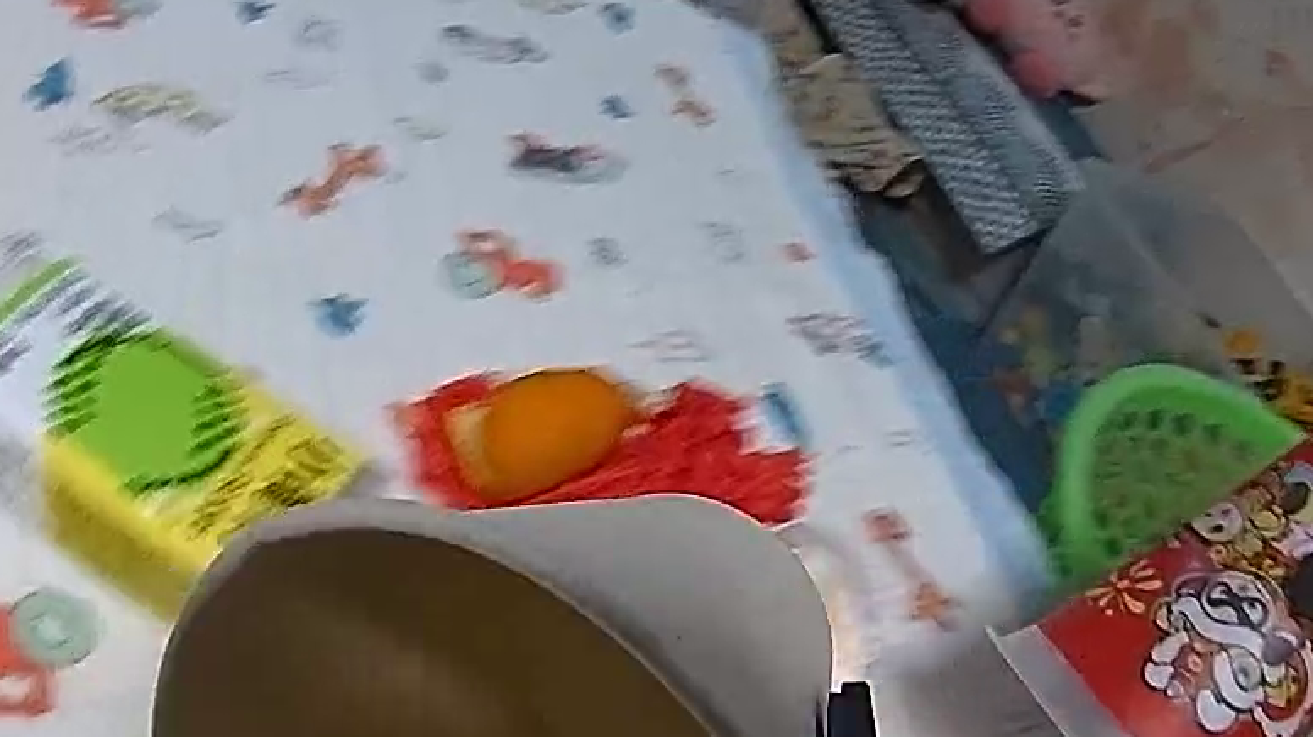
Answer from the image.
<question>Treating the picture as a map oriented with south at the top, which is further south: the red snack canister at column 1244, row 638 or the red wrapper at column 703, row 452?
Options: the red wrapper | the red snack canister</question>
<answer>the red wrapper</answer>
<question>Would the red snack canister at column 1244, row 638 be in the half of this photo touching the neighbouring image if the neighbour went on the right?
Options: yes | no</question>
<answer>yes</answer>
<question>If this photo were flipped vertically, top to bottom, would the red snack canister at column 1244, row 638 be on the left or right side of the orange at column 550, row 430?
Options: left | right</question>
<answer>right</answer>
<question>A caption banner slides in from one edge of the photo. From which edge, bottom or top, must it come to cover the red snack canister at column 1244, row 638 before the orange at column 550, row 430?
Options: bottom | top</question>
<answer>bottom</answer>
